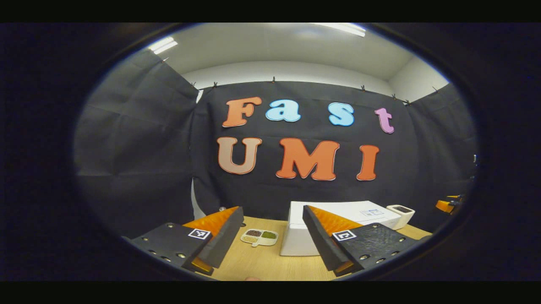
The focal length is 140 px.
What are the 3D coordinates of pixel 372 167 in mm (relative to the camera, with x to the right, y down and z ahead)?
(581, 83, 610)

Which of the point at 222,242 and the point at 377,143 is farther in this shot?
the point at 377,143

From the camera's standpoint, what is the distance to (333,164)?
692 millimetres

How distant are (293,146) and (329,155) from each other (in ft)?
0.686

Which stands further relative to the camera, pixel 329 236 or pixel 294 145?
pixel 294 145

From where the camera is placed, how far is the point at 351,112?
68.3 cm

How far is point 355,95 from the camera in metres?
0.685

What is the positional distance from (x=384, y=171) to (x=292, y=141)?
0.592 meters

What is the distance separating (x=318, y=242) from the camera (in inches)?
2.92

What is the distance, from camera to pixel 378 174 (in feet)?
1.941

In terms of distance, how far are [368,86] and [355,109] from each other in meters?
0.333

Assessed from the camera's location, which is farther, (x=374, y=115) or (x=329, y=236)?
(x=374, y=115)

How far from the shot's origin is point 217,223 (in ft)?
0.292

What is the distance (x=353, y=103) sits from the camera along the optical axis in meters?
0.685

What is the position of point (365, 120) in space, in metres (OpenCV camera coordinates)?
(0.582, -0.244, 0.658)

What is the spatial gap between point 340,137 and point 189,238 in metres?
0.790

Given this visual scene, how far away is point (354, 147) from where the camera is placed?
668 millimetres
